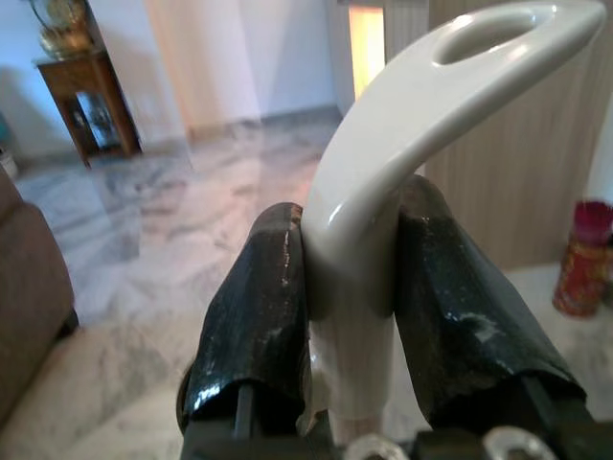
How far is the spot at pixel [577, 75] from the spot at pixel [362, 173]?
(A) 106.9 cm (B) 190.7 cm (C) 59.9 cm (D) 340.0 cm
(A)

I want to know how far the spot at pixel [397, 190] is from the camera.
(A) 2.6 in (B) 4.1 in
(A)

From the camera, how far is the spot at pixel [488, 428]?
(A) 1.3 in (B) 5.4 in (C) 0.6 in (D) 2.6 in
(D)

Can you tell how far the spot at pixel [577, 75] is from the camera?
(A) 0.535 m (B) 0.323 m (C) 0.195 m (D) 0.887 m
(D)

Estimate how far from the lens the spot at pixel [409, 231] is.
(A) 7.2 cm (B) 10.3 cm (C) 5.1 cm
(A)

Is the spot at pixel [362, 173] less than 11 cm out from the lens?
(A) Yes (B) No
(A)

